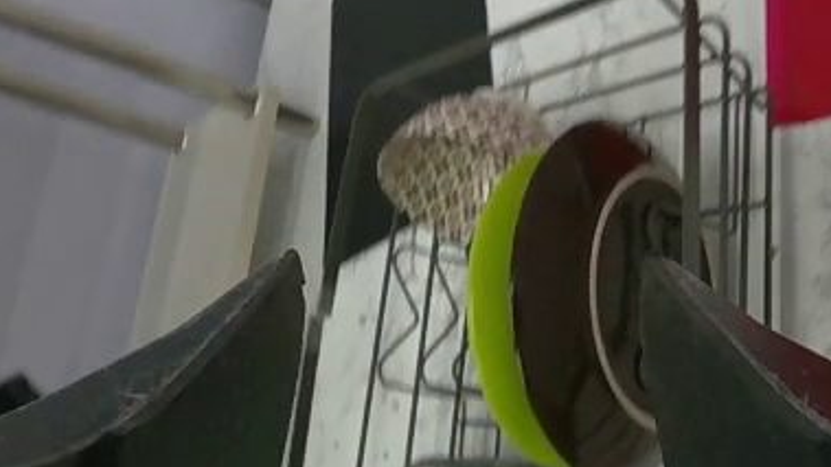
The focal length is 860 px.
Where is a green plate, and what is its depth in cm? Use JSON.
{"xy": [490, 264], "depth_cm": 35.2}
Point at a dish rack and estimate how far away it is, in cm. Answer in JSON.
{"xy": [650, 66], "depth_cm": 52.1}
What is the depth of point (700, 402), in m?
0.110
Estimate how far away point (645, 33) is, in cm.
53.2
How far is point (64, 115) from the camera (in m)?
0.822
